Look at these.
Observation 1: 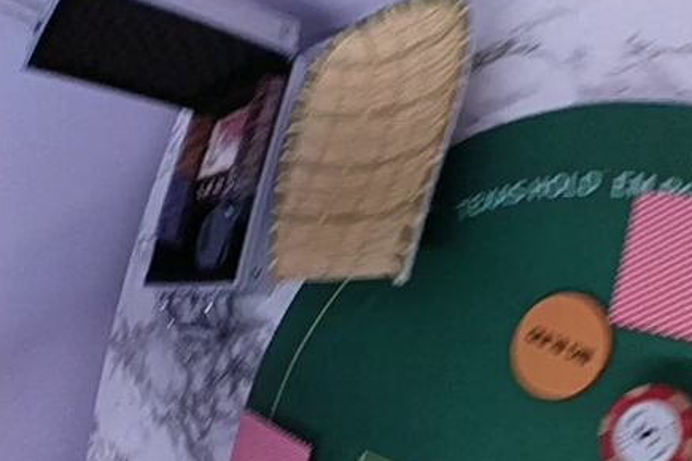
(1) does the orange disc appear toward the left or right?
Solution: right
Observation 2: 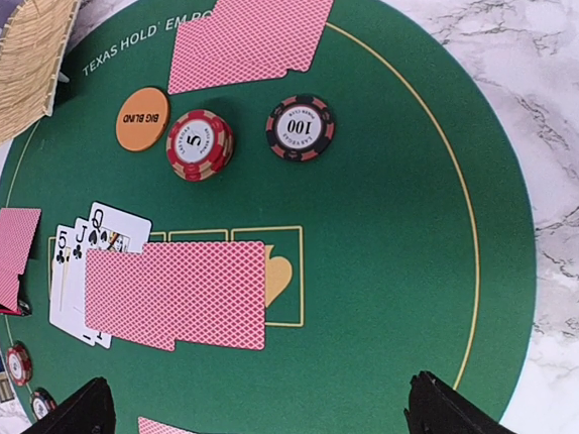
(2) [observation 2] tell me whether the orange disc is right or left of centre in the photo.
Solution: left
